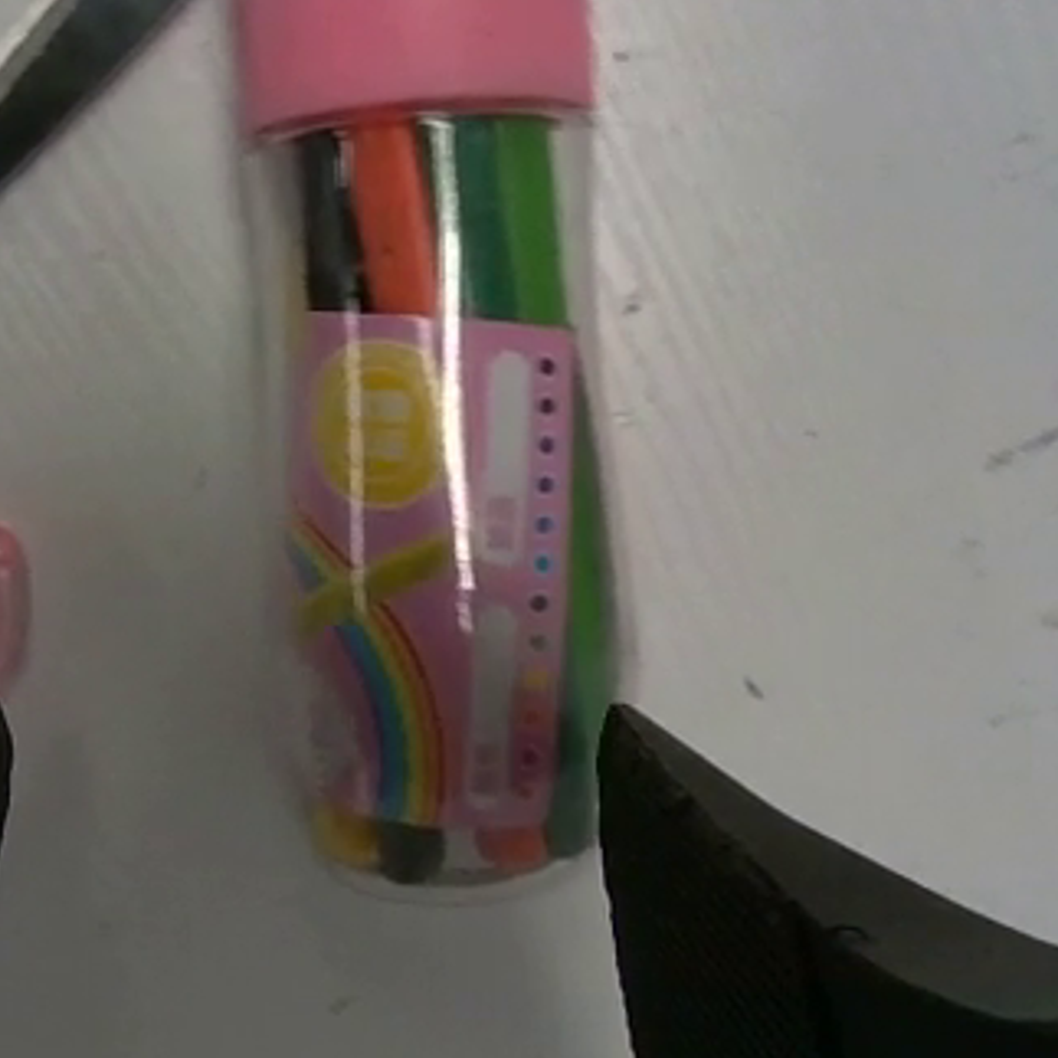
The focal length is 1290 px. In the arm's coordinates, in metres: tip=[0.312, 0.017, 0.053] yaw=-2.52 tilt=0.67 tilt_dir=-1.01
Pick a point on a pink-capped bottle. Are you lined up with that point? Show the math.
Pink-capped bottle: at (411, 8)
Where the gripper would land, going straight down: (296, 708)
Error right in the picture ≈ 0.012 m
Error up in the picture ≈ 0.081 m
Picture right, in the arm's axes = (cos(yaw), sin(yaw)) = (cos(-2.52), sin(-2.52)) = (-0.813, -0.582)
Picture up, in the arm's axes = (-sin(yaw), cos(yaw)) = (0.582, -0.813)
Move = error right · picture right + error up · picture up = 0.012 · (-0.813, -0.582) + 0.081 · (0.582, -0.813) = (0.037, -0.073) m
Goal = tip + move = (0.312, 0.017) + (0.037, -0.073) = (0.349, -0.056) m
Length of the move = √(0.037² + (-0.073)²) = 0.082 m
Lined up (within 0.02 m)? 0.082 ≥ 0.02, so no
